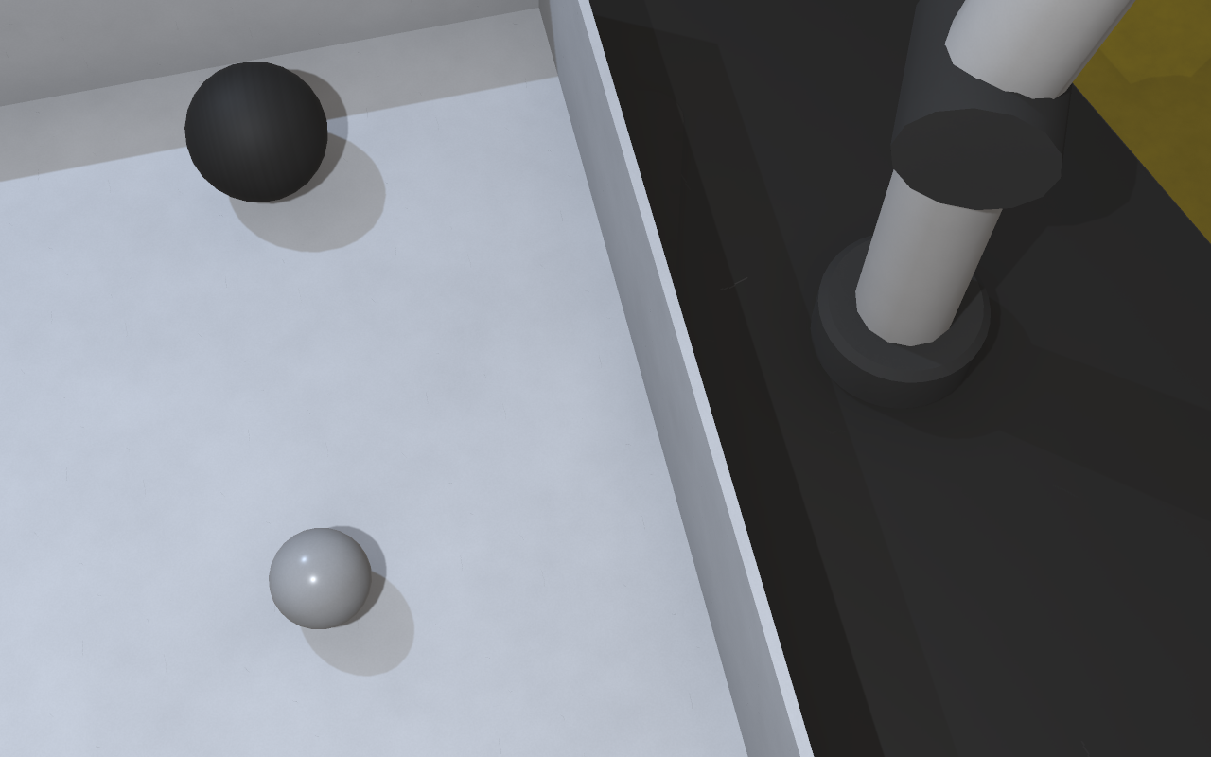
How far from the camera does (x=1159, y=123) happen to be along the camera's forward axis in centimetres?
192.2

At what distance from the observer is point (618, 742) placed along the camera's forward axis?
0.64m

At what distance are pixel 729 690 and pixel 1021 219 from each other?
283mm

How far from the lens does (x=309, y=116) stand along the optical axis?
2.360ft

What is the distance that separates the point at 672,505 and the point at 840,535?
0.08 meters

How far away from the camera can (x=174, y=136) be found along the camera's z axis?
774 mm

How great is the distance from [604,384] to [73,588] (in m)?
0.25

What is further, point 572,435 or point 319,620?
point 572,435

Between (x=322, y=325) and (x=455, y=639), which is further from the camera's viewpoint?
(x=322, y=325)

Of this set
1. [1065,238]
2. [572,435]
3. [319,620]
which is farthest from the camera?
[1065,238]

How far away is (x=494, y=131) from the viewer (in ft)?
2.55

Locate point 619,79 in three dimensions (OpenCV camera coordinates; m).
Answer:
(0.007, -0.155, 0.796)

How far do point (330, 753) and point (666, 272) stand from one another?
24.4 centimetres

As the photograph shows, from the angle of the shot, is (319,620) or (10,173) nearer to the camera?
(319,620)

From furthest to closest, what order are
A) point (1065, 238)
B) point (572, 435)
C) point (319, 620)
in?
point (1065, 238) > point (572, 435) > point (319, 620)

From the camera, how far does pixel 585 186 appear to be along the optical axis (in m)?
0.76

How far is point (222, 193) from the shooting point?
760 millimetres

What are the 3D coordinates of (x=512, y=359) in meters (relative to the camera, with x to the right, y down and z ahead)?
(-0.044, -0.009, 0.721)

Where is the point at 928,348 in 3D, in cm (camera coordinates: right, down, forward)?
(14.5, -1.3, 68.9)

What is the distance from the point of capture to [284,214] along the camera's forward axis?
75.4 centimetres

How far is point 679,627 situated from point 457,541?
105mm

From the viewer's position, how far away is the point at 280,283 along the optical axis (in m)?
0.74

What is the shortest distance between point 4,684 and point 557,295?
0.982 ft
